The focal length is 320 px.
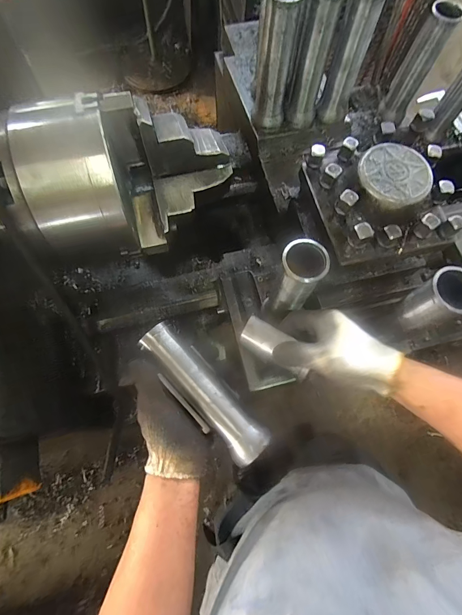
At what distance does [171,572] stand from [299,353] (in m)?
0.257

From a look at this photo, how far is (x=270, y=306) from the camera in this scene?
1.546 feet

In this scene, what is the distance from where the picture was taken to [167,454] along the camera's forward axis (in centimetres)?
35.1

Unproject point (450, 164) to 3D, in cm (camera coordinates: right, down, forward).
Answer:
(46.4, -30.2, 67.6)

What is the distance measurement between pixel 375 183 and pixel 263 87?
294mm

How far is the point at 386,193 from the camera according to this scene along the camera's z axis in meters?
0.346

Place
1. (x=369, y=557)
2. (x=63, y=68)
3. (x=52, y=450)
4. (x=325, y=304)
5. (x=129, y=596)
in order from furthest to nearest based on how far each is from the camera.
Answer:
(x=63, y=68), (x=52, y=450), (x=325, y=304), (x=129, y=596), (x=369, y=557)

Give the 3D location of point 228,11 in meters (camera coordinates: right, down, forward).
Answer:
(-0.011, -1.352, 1.471)

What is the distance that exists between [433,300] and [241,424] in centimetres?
24.9

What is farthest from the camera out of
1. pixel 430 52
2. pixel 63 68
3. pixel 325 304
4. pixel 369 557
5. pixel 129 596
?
pixel 63 68

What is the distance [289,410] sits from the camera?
4.224ft

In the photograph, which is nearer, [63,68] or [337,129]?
[337,129]

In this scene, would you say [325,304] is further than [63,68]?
No

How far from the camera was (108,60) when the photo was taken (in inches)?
79.65

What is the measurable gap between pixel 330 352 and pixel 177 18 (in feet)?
7.305

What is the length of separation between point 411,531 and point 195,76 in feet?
7.570

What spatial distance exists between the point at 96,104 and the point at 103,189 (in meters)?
0.095

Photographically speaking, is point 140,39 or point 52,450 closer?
point 52,450

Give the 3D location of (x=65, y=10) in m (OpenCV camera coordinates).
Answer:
(-0.926, -1.670, 1.821)

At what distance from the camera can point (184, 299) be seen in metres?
0.551

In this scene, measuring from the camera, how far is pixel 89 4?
6.056 ft

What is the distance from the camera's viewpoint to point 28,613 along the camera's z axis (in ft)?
2.901

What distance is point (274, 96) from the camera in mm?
525
